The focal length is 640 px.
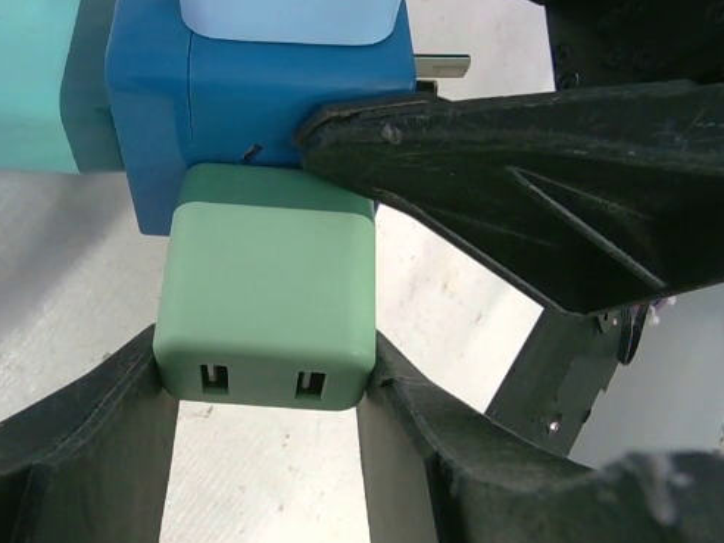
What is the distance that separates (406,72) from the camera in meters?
0.118

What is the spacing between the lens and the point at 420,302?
12.84 inches

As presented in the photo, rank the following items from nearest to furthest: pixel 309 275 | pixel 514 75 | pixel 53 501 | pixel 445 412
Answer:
pixel 53 501 < pixel 445 412 < pixel 309 275 < pixel 514 75

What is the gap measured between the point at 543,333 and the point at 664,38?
0.970ft

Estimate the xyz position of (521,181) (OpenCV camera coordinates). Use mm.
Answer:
(30, -17, 124)

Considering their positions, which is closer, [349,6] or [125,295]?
[349,6]

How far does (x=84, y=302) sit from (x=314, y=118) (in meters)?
0.114

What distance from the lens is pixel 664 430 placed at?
672 millimetres

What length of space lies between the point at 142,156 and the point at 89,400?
0.056m

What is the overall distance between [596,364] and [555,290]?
383 millimetres

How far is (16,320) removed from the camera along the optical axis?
177mm

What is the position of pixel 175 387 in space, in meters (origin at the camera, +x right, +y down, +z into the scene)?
(-0.035, 0.022, 0.117)

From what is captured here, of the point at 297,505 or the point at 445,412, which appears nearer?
the point at 445,412

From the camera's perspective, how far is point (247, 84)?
11.3cm

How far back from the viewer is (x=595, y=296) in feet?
0.501

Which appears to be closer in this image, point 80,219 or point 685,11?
point 685,11

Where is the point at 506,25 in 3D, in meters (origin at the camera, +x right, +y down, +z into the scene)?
(0.075, -0.129, 0.343)

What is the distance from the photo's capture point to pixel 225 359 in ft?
0.363

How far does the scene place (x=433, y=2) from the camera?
0.969 ft

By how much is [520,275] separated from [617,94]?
0.049 meters

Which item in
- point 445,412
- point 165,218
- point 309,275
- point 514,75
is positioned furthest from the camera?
point 514,75

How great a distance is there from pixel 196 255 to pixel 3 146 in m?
0.062

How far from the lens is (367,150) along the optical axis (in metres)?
0.117
